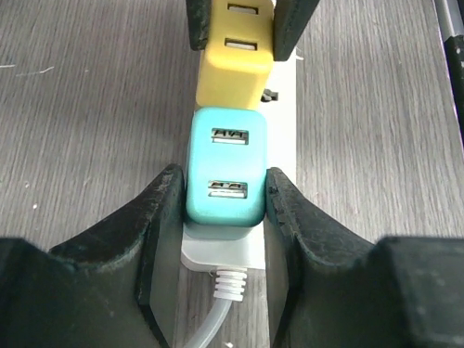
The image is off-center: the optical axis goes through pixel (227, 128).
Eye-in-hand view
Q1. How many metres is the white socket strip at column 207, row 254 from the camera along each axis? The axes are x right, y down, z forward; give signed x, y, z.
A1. -0.008, 0.047, 0.148

